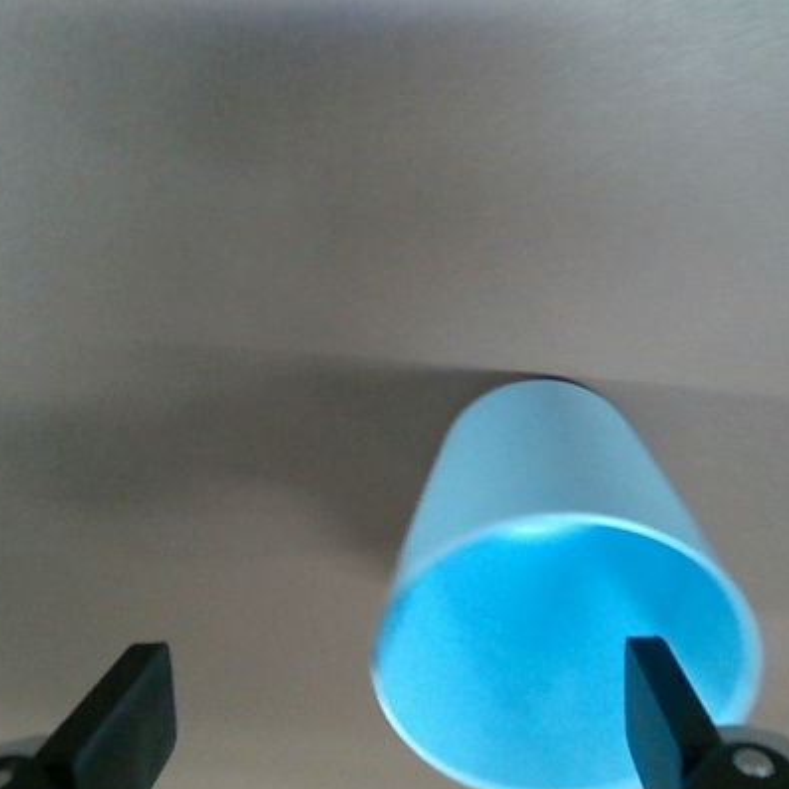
Q: What is the forward (approach-axis) distance from the jaw tips to the blue cup?
A: 6.8 cm
Q: In the photo, does the blue cup appear to the left of the hand? Reply YES or NO.
A: NO
